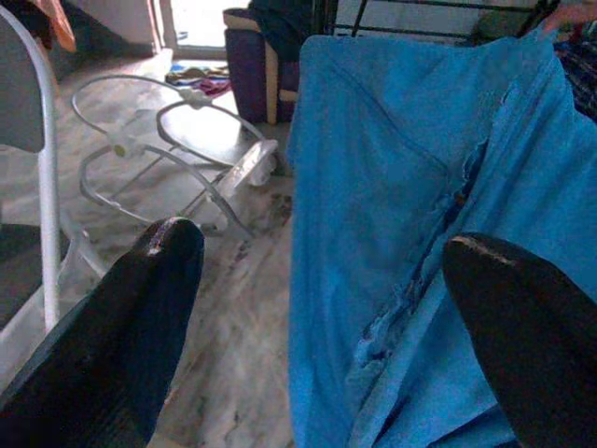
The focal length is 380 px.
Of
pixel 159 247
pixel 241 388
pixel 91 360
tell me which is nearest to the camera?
pixel 91 360

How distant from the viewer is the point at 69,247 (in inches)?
21.65

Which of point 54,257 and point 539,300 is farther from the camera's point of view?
point 54,257

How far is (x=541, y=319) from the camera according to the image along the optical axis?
66 millimetres

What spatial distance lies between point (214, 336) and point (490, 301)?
2.894 ft

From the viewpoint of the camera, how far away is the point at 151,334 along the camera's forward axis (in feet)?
0.223

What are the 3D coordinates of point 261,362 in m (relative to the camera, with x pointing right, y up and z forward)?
(-0.088, -0.314, 0.849)

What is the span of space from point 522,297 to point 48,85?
0.570 m

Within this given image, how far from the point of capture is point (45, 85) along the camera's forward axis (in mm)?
470

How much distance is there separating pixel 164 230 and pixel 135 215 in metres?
1.206

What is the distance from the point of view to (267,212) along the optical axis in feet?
4.064

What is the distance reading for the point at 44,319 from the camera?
516mm

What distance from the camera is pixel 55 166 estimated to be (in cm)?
49.6

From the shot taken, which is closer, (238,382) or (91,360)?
(91,360)

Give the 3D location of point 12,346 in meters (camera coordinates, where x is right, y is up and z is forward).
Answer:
(-0.359, -0.155, 0.469)

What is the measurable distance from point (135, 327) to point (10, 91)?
55.3 centimetres

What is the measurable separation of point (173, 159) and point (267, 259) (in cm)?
37.4

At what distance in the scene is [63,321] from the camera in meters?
0.062

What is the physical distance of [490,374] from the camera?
0.080m

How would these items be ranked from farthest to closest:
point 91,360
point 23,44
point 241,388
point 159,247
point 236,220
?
1. point 236,220
2. point 241,388
3. point 23,44
4. point 159,247
5. point 91,360

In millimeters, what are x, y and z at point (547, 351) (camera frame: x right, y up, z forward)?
(43, -22, 65)

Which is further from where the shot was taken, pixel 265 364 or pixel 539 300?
pixel 265 364

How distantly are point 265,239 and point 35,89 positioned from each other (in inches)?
29.38
